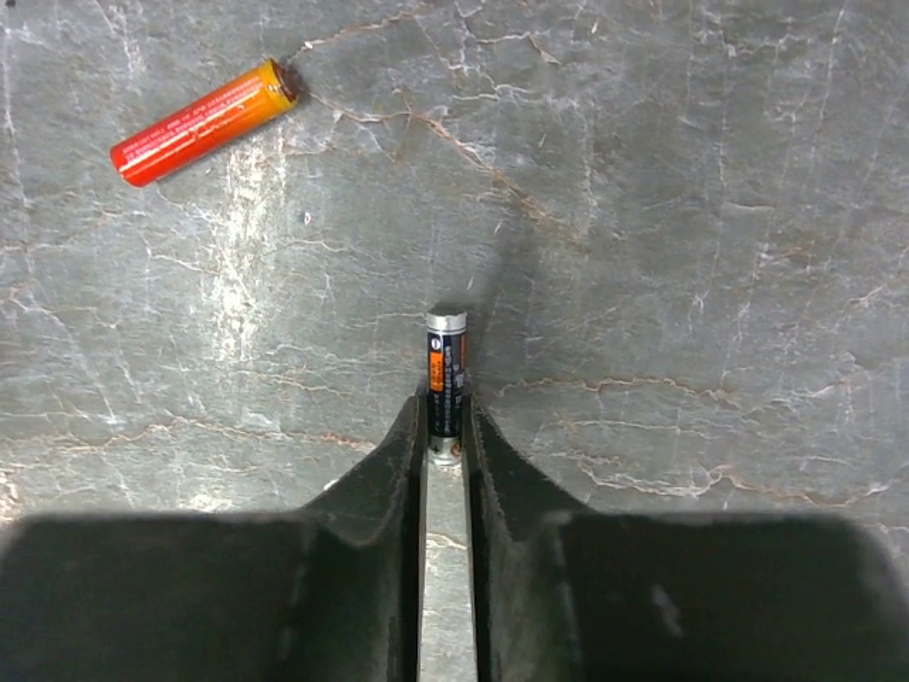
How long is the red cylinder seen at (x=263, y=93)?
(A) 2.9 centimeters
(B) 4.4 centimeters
B
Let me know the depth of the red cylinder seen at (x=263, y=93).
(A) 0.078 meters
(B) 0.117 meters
B
